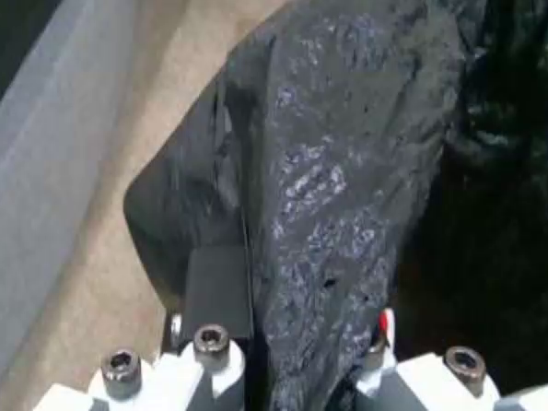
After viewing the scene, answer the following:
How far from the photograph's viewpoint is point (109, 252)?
1.983 ft

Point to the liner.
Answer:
[350, 172]

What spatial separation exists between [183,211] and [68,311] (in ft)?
1.61

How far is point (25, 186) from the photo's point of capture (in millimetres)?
487

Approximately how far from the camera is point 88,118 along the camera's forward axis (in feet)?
2.01

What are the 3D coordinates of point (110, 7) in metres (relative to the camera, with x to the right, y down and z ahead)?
(-0.251, -0.228, 0.680)

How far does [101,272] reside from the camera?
58.7 cm

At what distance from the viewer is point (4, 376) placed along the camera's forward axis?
49.9 centimetres

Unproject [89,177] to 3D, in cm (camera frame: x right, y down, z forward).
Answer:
(-26.5, -3.1, 62.7)

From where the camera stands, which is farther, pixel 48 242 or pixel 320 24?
pixel 48 242

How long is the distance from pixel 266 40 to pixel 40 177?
475 millimetres

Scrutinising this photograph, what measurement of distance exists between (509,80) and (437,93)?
2.60 inches

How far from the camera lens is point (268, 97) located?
0.12m

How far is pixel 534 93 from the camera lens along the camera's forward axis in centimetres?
17.2

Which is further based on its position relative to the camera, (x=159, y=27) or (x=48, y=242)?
(x=159, y=27)

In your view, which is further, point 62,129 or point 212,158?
point 62,129

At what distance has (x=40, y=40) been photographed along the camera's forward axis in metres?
0.53

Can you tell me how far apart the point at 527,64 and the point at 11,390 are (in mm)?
557
